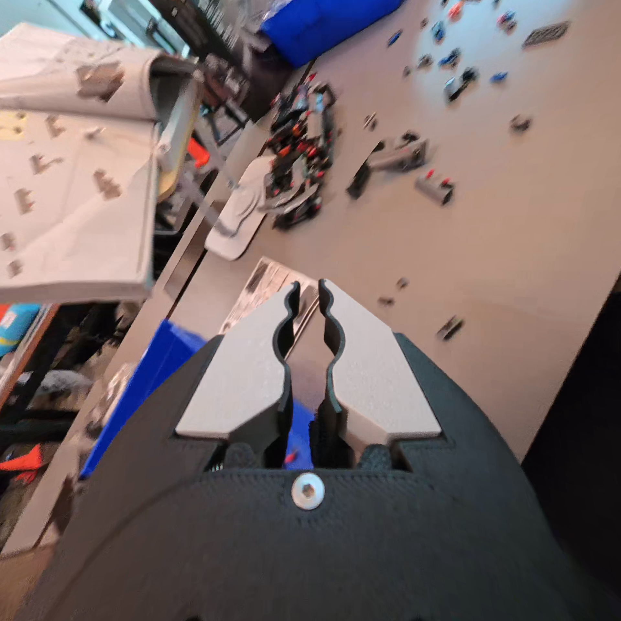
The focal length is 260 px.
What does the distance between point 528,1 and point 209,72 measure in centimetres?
56.2

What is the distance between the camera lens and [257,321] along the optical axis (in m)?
0.10

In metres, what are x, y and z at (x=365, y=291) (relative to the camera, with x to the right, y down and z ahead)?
(0.061, -0.021, 0.290)

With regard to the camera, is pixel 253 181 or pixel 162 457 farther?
pixel 253 181

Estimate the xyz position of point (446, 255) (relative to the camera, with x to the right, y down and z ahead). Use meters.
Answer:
(0.131, -0.053, 0.250)

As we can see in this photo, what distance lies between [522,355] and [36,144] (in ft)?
1.77

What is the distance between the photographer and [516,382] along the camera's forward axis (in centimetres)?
18.7

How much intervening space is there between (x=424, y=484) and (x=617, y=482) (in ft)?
0.64

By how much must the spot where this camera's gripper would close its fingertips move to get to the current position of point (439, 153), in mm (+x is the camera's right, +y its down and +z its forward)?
(146, -163, 144)

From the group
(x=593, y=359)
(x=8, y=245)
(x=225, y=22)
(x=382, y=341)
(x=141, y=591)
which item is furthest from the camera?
(x=225, y=22)

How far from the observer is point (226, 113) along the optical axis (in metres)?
1.40

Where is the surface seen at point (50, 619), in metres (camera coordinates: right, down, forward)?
(-0.037, 0.044, 0.037)

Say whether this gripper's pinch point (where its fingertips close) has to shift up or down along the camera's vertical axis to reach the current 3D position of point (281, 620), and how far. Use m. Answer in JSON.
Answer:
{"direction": "down", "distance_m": 0.058}

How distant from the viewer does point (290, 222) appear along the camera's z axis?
40.7 centimetres

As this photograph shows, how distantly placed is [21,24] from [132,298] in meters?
0.56

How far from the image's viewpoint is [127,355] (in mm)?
625

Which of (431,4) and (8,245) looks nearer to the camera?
(8,245)

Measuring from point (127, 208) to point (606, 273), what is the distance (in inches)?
16.98

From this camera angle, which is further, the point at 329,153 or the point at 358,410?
the point at 329,153

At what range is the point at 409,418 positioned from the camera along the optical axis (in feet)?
0.22

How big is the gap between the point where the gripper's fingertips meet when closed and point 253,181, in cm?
47.9

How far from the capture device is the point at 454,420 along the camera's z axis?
0.07 m

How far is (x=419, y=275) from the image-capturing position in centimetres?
25.9

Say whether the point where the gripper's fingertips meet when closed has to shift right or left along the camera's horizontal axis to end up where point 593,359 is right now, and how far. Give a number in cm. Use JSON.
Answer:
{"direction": "right", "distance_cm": 18.6}

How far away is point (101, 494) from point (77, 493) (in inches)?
25.19

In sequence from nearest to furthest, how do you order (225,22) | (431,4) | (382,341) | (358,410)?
(358,410)
(382,341)
(431,4)
(225,22)

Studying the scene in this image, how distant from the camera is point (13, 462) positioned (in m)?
2.62
